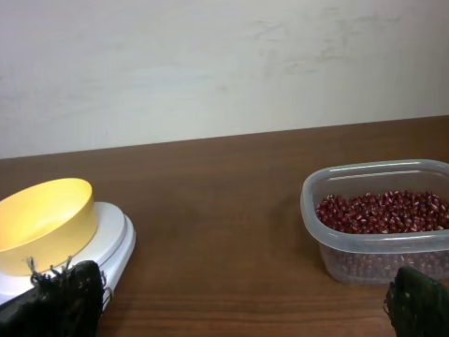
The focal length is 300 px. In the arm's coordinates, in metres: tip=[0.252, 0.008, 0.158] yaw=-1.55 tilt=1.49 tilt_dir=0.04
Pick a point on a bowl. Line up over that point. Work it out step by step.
Bowl: pixel (37, 226)
Spot straight below the gripper: below the image
Error right in the image ≈ -0.270 m
Error up in the image ≈ 0.206 m
Image right, in the arm's axes = (cos(yaw), sin(yaw)) = (cos(-1.55), sin(-1.55)) = (0.021, -1.000)
Image up, in the arm's axes = (-sin(yaw), cos(yaw)) = (1.000, 0.021)
Move = error right · image right + error up · image up = -0.270 · (0.021, -1.000) + 0.206 · (1.000, 0.021) = (0.200, 0.274) m
Target = tip + move = (0.252, 0.008) + (0.200, 0.274) = (0.452, 0.282) m
Length of the move = √(0.200² + 0.274²) = 0.339 m
Already lined up (within 0.02 m)? 0.339 ≥ 0.02, so no
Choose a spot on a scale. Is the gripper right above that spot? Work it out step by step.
Scale: pixel (108, 249)
Spot straight below the gripper: below the image
Error right in the image ≈ -0.171 m
Error up in the image ≈ 0.169 m
Image right, in the arm's axes = (cos(yaw), sin(yaw)) = (cos(-1.55), sin(-1.55)) = (0.021, -1.000)
Image up, in the arm's axes = (-sin(yaw), cos(yaw)) = (1.000, 0.021)
Move = error right · image right + error up · image up = -0.171 · (0.021, -1.000) + 0.169 · (1.000, 0.021) = (0.165, 0.175) m
Target = tip + move = (0.252, 0.008) + (0.165, 0.175) = (0.417, 0.183) m
Length of the move = √(0.165² + 0.175²) = 0.241 m
Lined up (within 0.02 m)? 0.241 ≥ 0.02, so no
